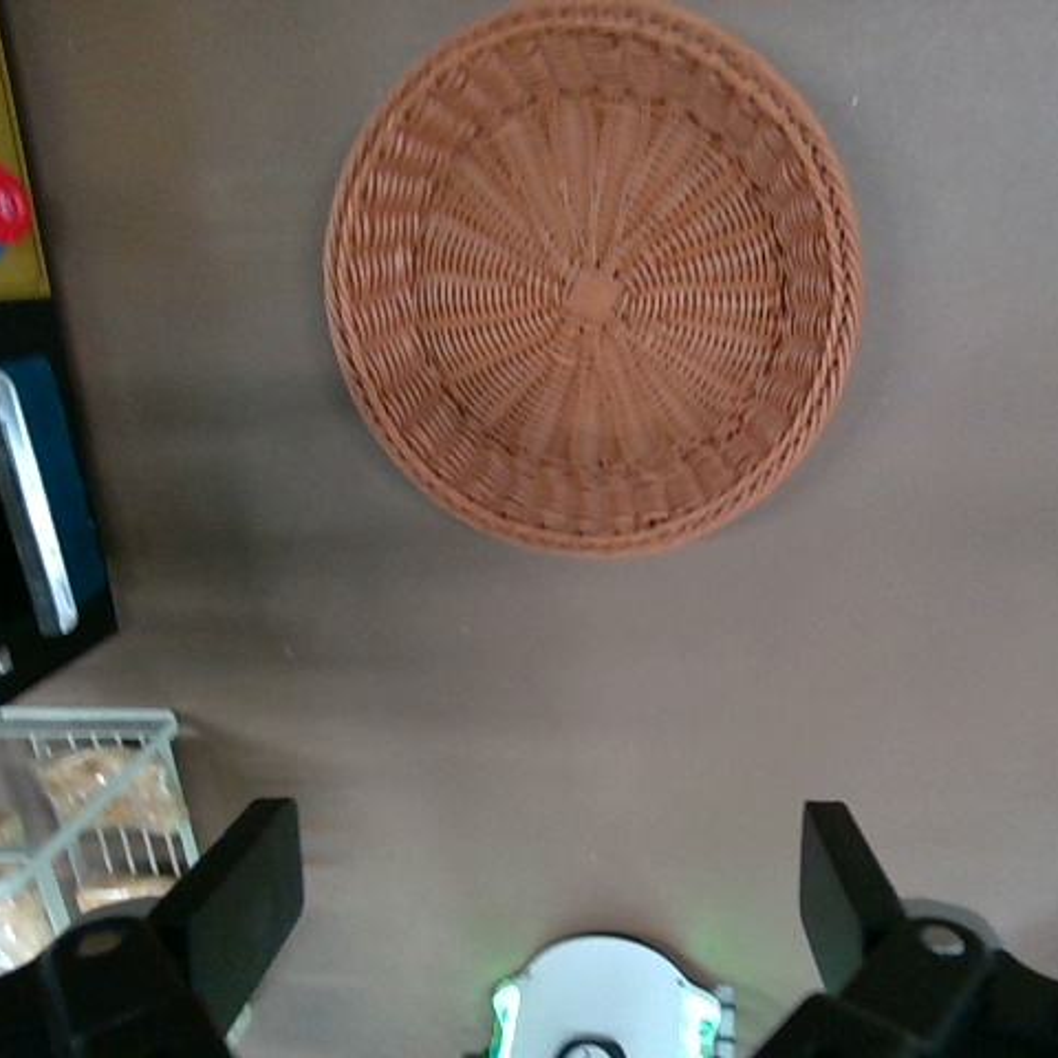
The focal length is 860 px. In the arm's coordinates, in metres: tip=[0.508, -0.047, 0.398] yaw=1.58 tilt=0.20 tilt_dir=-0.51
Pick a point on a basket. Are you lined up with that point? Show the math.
Basket: at (591, 274)
Spot straight below the gripper: (659, 416)
Gap right in the image ≈ -0.039 m
Gap up in the image ≈ 0.084 m
Image right, in the arm's axes = (cos(yaw), sin(yaw)) = (cos(1.58), sin(1.58)) = (-0.009, 1.000)
Image up, in the arm's axes = (-sin(yaw), cos(yaw)) = (-1.000, -0.009)
Move = gap right × image right + gap up × image up = -0.039 × (-0.009, 1.000) + 0.084 × (-1.000, -0.009) = (-0.084, -0.040) m
Goal = tip + move = (0.508, -0.047) + (-0.084, -0.040) = (0.424, -0.087) m
Distance to move = √((-0.084)² + (-0.040)²) = 0.093 m
Lined up (within 0.02 m)? 0.093 ≥ 0.02, so no
